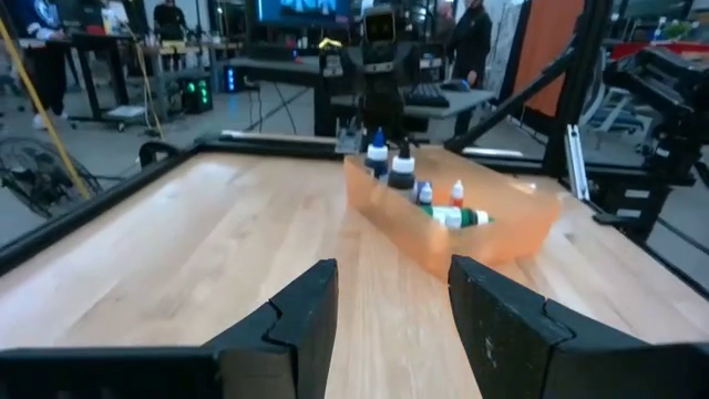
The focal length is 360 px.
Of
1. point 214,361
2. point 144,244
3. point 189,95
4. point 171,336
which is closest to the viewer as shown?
point 214,361

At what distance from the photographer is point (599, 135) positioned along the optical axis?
10.794ft

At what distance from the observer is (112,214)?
0.482 m

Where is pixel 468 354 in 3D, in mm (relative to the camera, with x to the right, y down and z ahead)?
(28, 39, 92)

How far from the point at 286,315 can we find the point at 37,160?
2201 millimetres

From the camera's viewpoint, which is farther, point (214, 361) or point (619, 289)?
point (619, 289)

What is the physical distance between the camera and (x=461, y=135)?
70.2cm

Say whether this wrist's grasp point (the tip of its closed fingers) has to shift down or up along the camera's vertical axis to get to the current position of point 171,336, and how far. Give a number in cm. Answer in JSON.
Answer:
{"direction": "down", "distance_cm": 9.2}

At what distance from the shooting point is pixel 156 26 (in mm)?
3955

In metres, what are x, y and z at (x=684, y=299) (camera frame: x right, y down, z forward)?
(0.348, 0.103, 0.379)

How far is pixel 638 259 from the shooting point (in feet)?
1.465

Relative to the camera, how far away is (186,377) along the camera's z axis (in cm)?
3.6

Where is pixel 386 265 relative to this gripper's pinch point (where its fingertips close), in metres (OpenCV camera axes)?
(0.022, 0.052, 0.302)

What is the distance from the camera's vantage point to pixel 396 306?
1.144 feet

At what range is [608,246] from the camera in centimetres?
47.5

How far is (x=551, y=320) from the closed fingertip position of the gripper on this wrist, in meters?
0.051

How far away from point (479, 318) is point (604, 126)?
3.934 metres

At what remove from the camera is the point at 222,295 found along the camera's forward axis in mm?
349

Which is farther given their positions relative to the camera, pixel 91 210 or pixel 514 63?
pixel 514 63

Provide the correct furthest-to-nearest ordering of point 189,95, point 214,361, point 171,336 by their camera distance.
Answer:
point 189,95 > point 171,336 > point 214,361

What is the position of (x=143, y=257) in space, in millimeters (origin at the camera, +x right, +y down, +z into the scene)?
(-239, 60, 397)

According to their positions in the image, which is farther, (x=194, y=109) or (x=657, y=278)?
(x=194, y=109)

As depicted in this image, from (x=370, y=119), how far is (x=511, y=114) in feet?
0.880

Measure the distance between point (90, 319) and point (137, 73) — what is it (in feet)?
15.454

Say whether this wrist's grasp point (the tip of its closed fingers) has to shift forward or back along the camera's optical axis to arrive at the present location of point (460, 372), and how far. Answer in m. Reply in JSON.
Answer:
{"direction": "forward", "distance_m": 0.171}

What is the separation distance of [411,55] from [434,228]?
26.7 centimetres

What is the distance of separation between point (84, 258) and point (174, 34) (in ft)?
15.070
